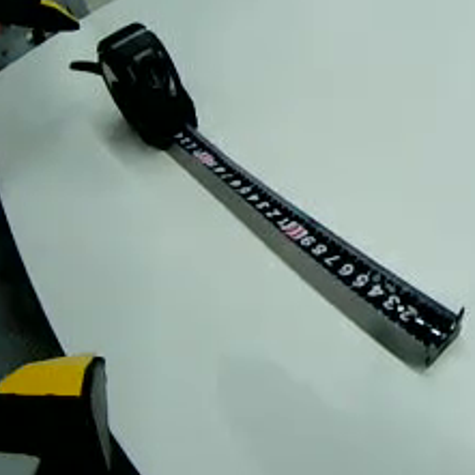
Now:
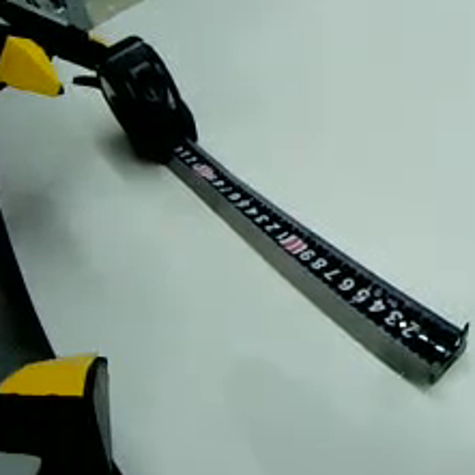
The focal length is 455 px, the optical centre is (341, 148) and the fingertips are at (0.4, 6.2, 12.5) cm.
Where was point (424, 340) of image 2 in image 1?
[421, 324]
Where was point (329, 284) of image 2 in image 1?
[330, 269]
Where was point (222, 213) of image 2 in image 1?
[223, 199]
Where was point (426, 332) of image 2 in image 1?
[423, 316]
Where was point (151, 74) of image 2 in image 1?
[154, 60]
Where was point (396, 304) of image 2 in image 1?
[394, 289]
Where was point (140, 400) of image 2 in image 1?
[139, 385]
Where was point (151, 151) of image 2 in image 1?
[152, 137]
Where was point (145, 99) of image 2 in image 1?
[147, 86]
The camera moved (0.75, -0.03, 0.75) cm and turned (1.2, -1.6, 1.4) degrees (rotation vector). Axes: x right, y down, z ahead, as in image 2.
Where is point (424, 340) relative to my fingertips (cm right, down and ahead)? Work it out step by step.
In image 1: (421, 324)
Lens distortion: large, but it has little effect on this depth
With the camera's turn undone = (421, 324) rotated by (-1.2, 1.6, -1.4) degrees = (439, 334)
Shift in x = 439 - 424 = 15 px
Pixels from centre = 439 - 341 = 98 px
Depth = (focal length * move right - pixels from centre * move ahead) / shift = (455 * 0.75 - 98 * 0.75) / 15 = (341.25 - 73.5) / 15 = 267.75 / 15 = 17.9 cm
Right of the camera ~ 3.5 cm
Down from the camera ~ 8.1 cm
From the fingertips = (right, down, depth) - fingertips = (3.5, 8.1, 17.9) - (0.4, 6.2, 12.5) = (3.1, 1.9, 5.4) cm
Is that point where the fingertips would close? no
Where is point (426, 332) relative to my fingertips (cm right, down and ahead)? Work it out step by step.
In image 1: (423, 316)
Lens distortion: large, but it has little effect on this depth
With the camera's turn undone = (423, 316) rotated by (-1.2, 1.6, -1.4) degrees = (441, 326)
Shift in x = 441 - 426 = 15 px
Pixels from centre = 441 - 341 = 100 px
Depth = (focal length * move right - pixels from centre * move ahead) / shift = (455 * 0.75 - 100 * 0.75) / 15 = (341.25 - 75) / 15 = 266.25 / 15 = 17.8 cm
Right of the camera ~ 3.5 cm
Down from the camera ~ 7.7 cm
From the fingertips = (right, down, depth) - fingertips = (3.5, 7.7, 17.8) - (0.4, 6.2, 12.5) = (3.1, 1.5, 5.3) cm
Is that point where the fingertips would close? no
